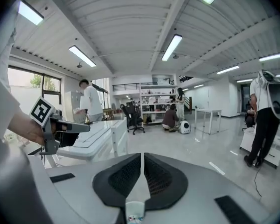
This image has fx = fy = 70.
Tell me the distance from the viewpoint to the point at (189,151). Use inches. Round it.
Approx. 49 in

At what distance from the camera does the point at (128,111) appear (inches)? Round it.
Approx. 121 in

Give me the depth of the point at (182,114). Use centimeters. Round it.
Approx. 275 cm

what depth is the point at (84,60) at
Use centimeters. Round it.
Approx. 177 cm

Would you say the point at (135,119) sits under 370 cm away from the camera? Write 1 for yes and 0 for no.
1

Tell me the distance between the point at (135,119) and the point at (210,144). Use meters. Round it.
Approx. 2.25 m

